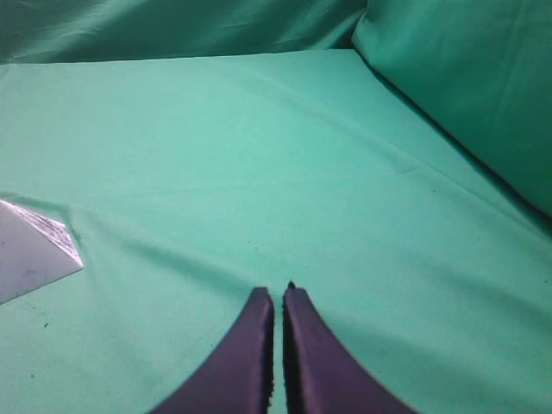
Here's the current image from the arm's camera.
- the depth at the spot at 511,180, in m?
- The spot at 511,180 sits about 0.348m away.
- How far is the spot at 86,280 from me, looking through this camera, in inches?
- Looks like 11.5in.
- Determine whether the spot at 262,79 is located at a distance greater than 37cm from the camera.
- Yes
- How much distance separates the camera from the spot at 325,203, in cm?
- The depth is 35.5cm.
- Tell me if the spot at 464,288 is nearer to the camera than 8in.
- No
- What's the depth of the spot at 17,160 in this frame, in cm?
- Maybe 41.9cm.
